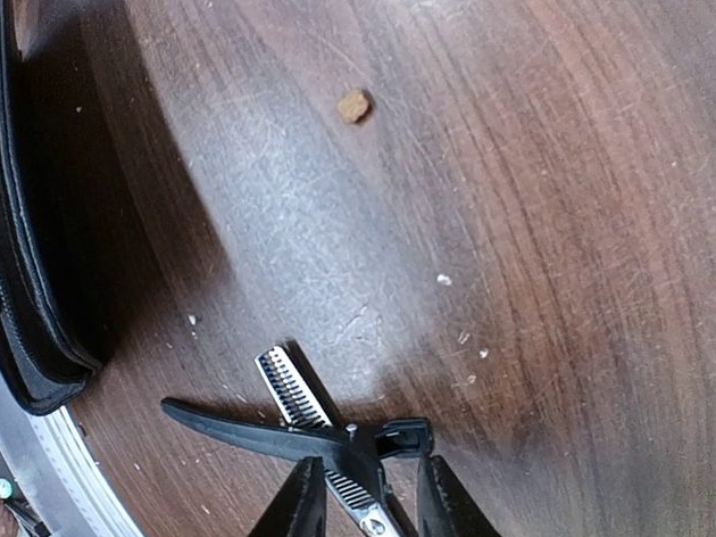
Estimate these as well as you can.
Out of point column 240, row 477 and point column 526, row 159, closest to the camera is point column 526, row 159.
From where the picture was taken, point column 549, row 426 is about 89 mm away.
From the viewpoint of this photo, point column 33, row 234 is 86 mm away.
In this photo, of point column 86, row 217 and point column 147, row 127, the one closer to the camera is point column 147, row 127.
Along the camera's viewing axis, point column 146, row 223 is 132 mm out.
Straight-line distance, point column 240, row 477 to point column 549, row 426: 121 mm.
